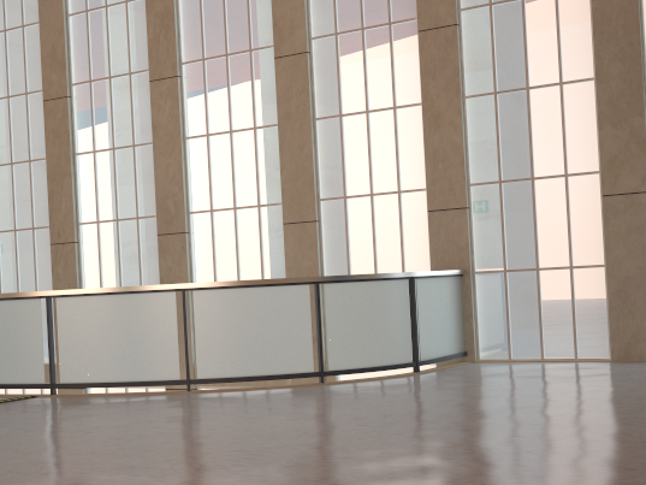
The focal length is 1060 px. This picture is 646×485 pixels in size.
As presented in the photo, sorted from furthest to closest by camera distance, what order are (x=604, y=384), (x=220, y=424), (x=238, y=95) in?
(x=238, y=95), (x=604, y=384), (x=220, y=424)

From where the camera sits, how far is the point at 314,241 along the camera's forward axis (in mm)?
22061

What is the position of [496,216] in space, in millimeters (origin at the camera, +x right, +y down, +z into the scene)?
(3252, -492, 20392)

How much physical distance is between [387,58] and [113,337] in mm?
8209

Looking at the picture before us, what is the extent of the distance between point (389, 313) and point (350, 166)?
15.2 ft

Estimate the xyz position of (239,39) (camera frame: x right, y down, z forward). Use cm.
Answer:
(-181, -440, 2314)

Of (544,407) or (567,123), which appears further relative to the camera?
(567,123)

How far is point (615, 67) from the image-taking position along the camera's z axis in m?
19.2

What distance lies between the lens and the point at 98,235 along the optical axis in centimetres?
2497

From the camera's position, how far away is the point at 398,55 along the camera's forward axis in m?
21.4

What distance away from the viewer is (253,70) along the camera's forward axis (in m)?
23.0

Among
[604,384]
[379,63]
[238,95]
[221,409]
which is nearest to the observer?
[221,409]

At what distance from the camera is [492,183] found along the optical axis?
803 inches

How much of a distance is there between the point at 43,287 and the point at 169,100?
581 cm

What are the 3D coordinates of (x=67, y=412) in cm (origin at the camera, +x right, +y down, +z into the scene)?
(-365, 243, 1499)

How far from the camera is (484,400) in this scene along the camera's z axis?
14207 millimetres

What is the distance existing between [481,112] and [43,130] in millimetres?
11186

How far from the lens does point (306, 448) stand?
10713 millimetres

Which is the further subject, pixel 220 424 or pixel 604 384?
pixel 604 384

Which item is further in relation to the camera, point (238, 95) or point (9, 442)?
point (238, 95)

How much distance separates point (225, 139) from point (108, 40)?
4.10 meters

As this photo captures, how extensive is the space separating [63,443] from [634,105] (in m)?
12.0

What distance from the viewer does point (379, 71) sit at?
849 inches
